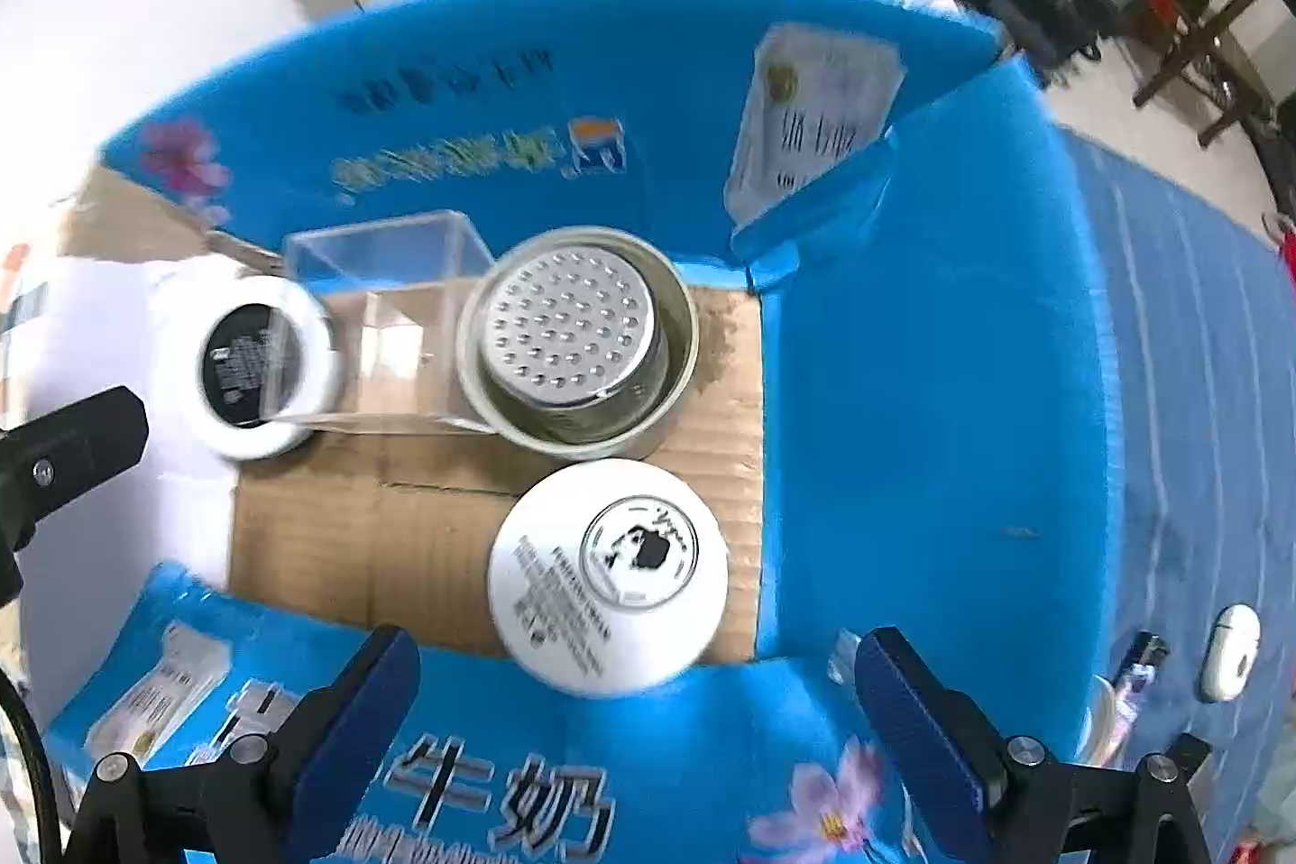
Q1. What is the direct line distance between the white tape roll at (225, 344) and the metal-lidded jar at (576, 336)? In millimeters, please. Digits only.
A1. 146

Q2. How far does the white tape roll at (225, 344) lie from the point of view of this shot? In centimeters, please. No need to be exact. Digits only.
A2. 17

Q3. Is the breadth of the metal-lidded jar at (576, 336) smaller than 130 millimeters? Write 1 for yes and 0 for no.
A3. 1

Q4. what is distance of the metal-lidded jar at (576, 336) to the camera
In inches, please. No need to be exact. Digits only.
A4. 6

